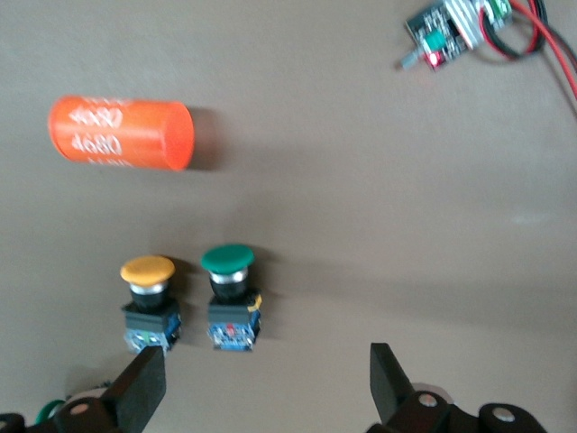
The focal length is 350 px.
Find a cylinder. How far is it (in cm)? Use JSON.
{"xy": [124, 133], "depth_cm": 22.3}
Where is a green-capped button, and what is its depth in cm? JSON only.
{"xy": [227, 259], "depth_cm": 25.3}
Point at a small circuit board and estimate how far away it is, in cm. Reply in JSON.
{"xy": [445, 31], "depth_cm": 20.8}
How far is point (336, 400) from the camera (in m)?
0.30
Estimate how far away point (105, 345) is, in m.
0.32
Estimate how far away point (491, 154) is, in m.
0.23
